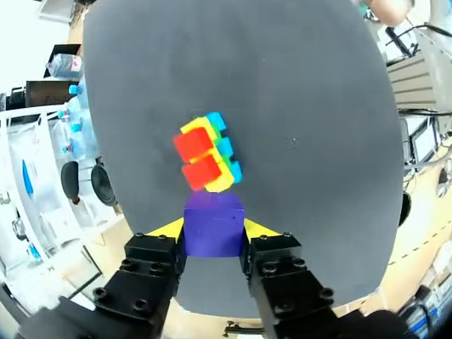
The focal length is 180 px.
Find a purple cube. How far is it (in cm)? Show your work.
Position in the image: (214, 231)
Edges: (183, 224), (244, 224)
Size in pixels = 244 - 183 = 61 px
Real size ~ 3.5 cm
Depth = focal length * real size / size in pixels = 180 * 3.5 / 61 = 10.3 cm
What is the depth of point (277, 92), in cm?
25.7
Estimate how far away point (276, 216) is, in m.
0.295
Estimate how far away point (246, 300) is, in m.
0.365
